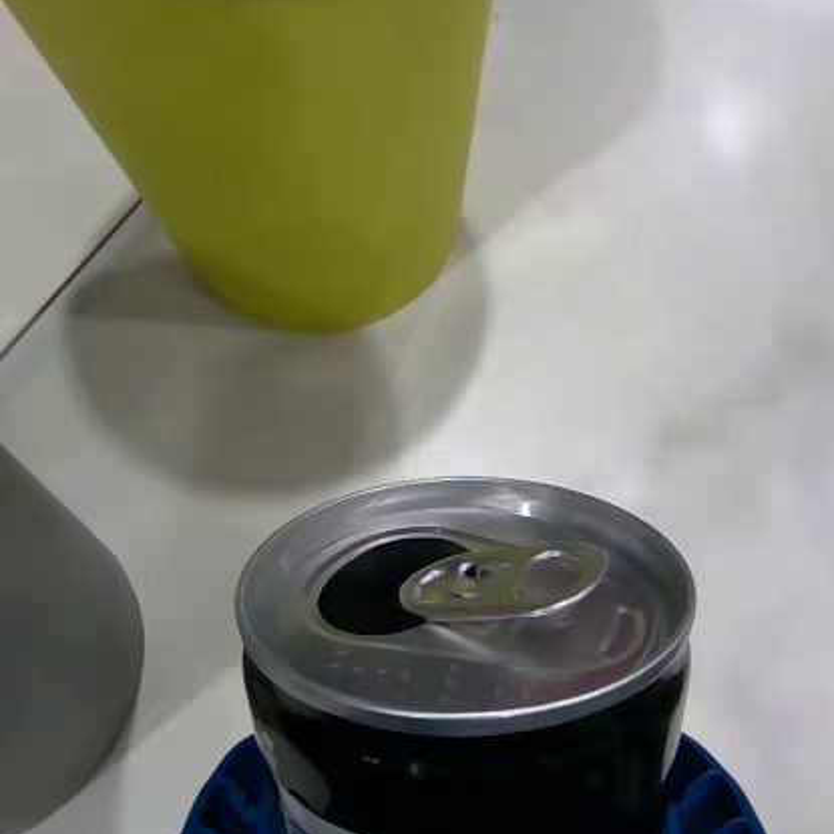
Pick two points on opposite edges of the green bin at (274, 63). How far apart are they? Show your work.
Real span ≈ 16.0 cm
Opposite edges: (59, 81), (479, 81)
Span in pixels = 479 − 59 = 420 px
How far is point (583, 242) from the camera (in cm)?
45.1
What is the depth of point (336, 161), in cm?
30.1
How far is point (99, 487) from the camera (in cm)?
39.1
